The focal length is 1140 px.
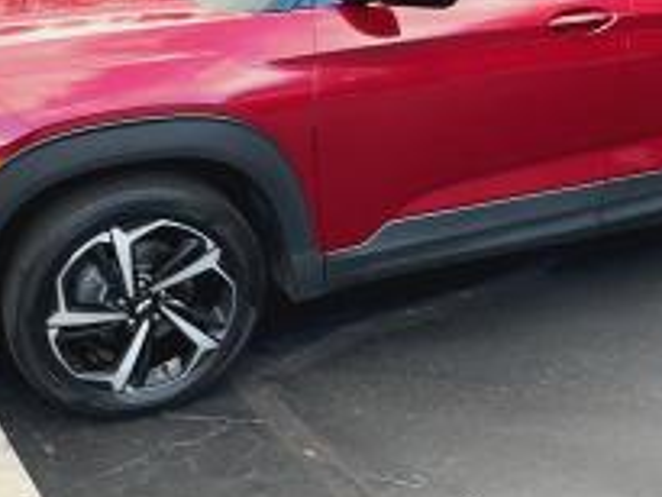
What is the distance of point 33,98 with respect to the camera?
2.85 metres

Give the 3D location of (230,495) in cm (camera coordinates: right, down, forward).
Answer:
(-25, 62, 295)

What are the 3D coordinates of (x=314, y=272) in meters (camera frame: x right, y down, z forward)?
(-0.05, 0.07, 3.34)

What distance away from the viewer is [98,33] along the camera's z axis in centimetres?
301

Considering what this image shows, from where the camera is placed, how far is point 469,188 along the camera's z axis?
347 cm

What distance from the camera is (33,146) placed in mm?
2854

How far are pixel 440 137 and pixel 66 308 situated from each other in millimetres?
1166

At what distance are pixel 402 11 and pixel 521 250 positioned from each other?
90 centimetres

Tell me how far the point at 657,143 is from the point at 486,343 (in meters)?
0.88

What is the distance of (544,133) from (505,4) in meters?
0.43

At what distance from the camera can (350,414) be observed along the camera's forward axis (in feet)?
10.9

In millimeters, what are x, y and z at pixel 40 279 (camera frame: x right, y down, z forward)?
(-760, 76, 3007)

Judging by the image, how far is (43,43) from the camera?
9.71 ft

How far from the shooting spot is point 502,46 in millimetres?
3341

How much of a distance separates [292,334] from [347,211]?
2.08ft

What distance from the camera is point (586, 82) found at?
3.53 meters

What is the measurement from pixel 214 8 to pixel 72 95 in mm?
526

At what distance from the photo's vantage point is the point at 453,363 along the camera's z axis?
3.58 m
